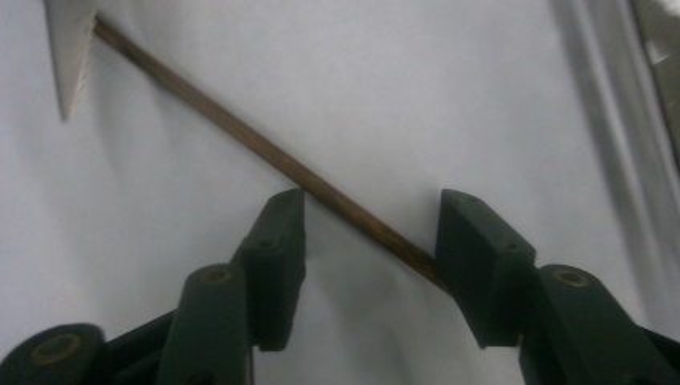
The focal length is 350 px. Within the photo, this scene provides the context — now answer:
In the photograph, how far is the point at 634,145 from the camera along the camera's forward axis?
11.1 centimetres

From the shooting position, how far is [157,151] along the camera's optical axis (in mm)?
106

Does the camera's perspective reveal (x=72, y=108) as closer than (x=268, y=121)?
Yes

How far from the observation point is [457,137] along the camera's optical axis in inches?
4.30

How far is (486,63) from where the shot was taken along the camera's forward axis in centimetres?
10.8

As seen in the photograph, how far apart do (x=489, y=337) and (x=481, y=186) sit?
0.053 m

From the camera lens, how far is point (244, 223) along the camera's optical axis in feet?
0.357

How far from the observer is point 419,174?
11.0 cm

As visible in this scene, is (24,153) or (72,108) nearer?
(72,108)

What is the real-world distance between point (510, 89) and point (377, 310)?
82mm

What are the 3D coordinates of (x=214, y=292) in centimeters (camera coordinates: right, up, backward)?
(-2.2, -1.7, -6.1)

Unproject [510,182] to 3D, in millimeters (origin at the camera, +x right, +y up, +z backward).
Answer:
(55, 3, -111)

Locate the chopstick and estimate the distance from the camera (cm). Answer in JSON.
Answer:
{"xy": [265, 149], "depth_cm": 10.7}

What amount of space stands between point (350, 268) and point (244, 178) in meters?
0.044

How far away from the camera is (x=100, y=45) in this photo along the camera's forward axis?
0.103 metres

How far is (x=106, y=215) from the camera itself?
4.21 inches

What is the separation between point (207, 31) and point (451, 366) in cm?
13.1

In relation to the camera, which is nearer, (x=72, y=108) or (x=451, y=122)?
(x=72, y=108)
